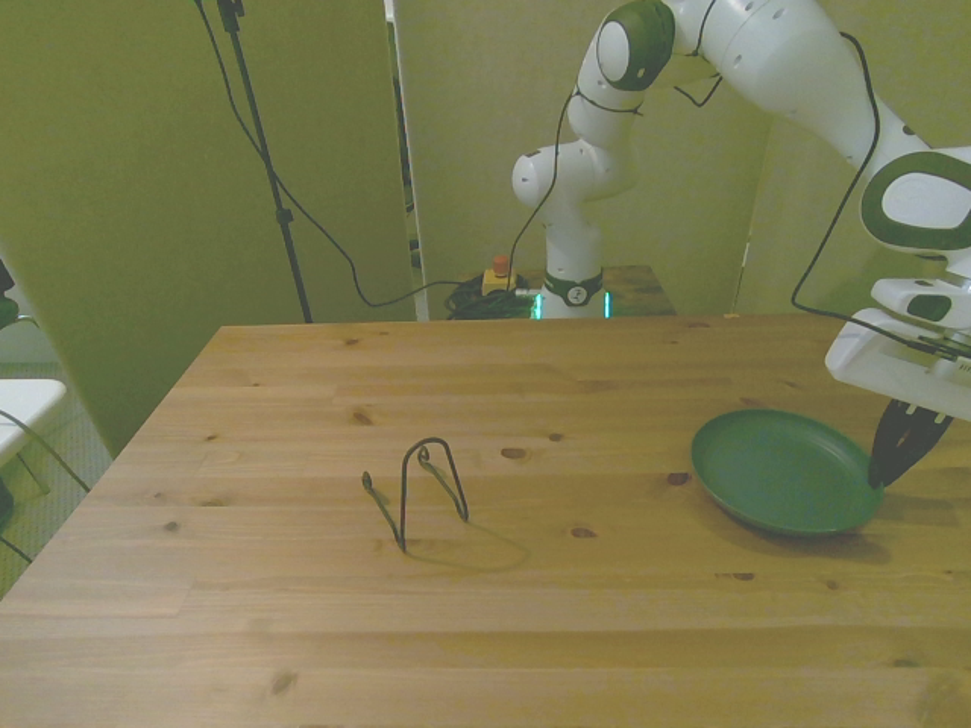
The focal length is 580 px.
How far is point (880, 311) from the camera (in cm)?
55.0
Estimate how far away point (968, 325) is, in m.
0.51
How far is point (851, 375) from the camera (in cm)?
56.7
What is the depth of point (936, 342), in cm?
53.5
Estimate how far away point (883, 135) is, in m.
0.64
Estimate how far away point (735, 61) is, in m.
0.64
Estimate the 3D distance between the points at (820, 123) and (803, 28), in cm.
11.3
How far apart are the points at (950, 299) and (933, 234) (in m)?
0.06
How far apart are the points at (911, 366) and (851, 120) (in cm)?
29.2
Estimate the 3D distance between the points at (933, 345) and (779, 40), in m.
0.34
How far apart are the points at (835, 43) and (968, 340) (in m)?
0.33
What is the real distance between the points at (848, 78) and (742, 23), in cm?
12.8
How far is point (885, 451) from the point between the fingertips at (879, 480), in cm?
4.1
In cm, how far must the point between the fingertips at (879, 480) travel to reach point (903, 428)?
6.7
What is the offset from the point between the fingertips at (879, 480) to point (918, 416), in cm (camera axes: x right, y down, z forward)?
1.1, -7.1, -4.1
